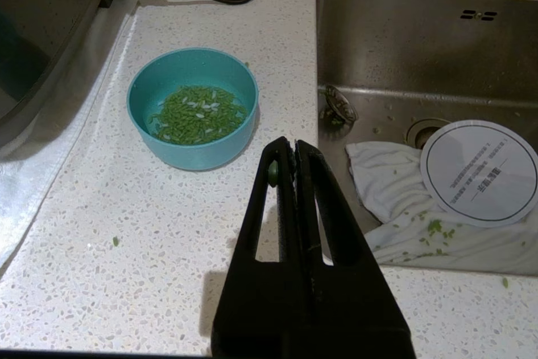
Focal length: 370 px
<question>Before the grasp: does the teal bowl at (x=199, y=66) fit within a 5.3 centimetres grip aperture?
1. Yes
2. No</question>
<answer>2. No</answer>
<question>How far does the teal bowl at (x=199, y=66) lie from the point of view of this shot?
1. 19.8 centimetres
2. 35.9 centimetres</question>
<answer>2. 35.9 centimetres</answer>
